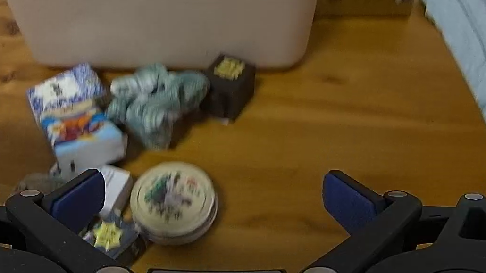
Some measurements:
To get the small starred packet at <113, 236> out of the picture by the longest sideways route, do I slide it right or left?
Right.
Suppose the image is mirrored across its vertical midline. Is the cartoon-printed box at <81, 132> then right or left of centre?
Right.
